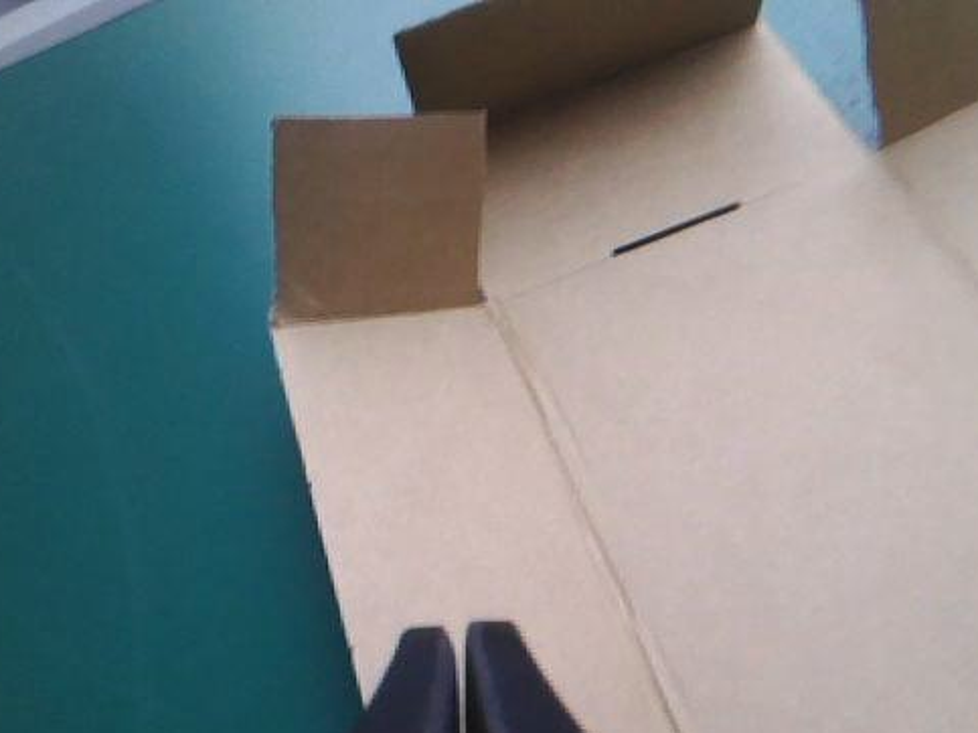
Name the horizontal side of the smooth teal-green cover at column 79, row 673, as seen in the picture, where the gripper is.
right
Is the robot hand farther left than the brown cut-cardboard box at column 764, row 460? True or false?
True
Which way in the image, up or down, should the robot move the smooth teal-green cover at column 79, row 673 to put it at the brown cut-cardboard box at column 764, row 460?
up
